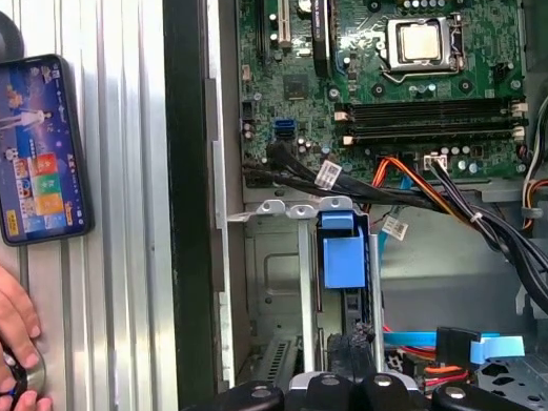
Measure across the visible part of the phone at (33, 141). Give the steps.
Real size ≈ 16.4 cm
Endpoints: (21, 59), (48, 238)
Apparent size = sqrt((48 - 21)^2 + (238 - 59)^2) = 181 px
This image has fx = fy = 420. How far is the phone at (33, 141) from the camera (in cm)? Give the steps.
Distance from the camera = focal length * real size / apparent size = 420 * 16.4 / 181 = 38.1 cm
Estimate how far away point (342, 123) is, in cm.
35.3
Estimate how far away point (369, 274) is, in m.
0.227
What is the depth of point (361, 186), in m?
0.289
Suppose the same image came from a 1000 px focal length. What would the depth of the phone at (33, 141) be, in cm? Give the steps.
Distance from the camera = focal length * real size / apparent size = 1000 * 16.4 / 181 = 90.6 cm
